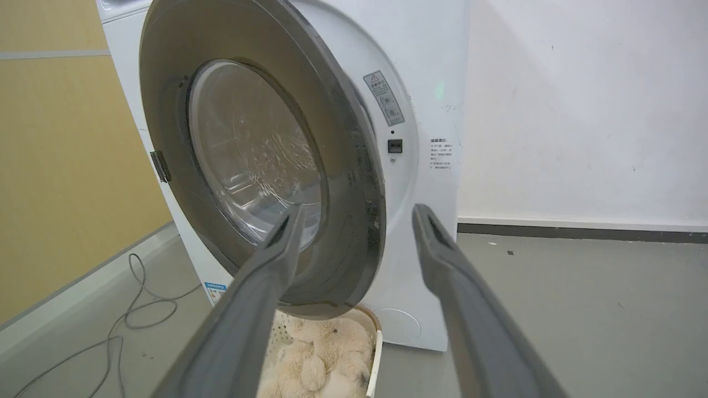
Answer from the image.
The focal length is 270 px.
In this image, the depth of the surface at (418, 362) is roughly 605 millimeters.
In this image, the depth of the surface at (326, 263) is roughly 346 millimeters.
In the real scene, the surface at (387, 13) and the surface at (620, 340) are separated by 838 millimeters, point to point.
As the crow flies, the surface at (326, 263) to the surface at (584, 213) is 969 millimeters.
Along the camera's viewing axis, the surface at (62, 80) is 832 millimeters out.
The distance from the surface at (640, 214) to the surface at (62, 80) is 1943 millimeters.
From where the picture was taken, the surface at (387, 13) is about 339 millimeters away.
